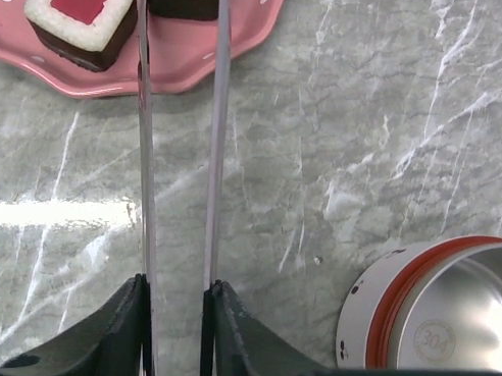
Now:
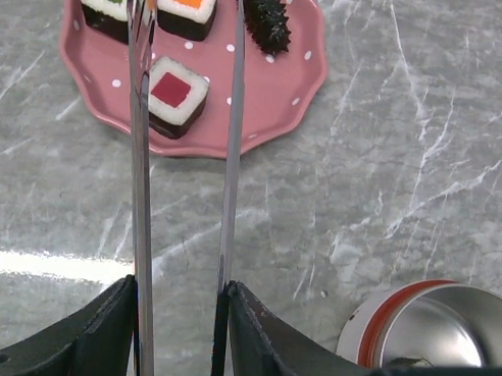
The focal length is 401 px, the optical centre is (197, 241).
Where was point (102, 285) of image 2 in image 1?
[32, 283]
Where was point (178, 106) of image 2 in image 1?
[92, 22]
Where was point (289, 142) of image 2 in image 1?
[260, 58]
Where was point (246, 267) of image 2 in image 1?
[215, 237]
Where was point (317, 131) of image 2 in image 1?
[299, 40]
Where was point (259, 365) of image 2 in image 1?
on the gripper
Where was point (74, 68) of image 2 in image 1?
out of view
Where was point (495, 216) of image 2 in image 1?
out of view
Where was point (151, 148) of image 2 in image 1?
[64, 89]
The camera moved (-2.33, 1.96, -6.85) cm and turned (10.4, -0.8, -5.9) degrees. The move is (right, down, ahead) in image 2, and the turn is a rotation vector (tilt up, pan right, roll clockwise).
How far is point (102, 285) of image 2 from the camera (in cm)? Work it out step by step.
Match in image 1: (32, 283)
Lens distortion: small
With the camera's turn undone = (32, 283) rotated by (-10.4, 0.8, 5.9) degrees = (26, 341)
Disparity in x = 26 - 102 = -76 px
Pixels from centre = 26 - 197 = -171 px
Depth = (focal length × move right - pixels from centre × move ahead) / disparity = (401 × (-2.33) - (-171) × (-6.85)) / (-76) = (-934.33 - 1171.35) / (-76) = -2105.68 / (-76) = 27.7 cm
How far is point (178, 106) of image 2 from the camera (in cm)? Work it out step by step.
Match in image 1: (92, 22)
Lens distortion: small
With the camera's turn undone = (92, 22) rotated by (-10.4, 0.8, 5.9) degrees = (123, 101)
Disparity in x = 123 - 178 = -55 px
Pixels from centre = 123 - 197 = -74 px
Depth = (focal length × move right - pixels from centre × move ahead) / disparity = (401 × (-2.33) - (-74) × (-6.85)) / (-55) = (-934.33 - 506.9) / (-55) = -1441.23 / (-55) = 26.2 cm
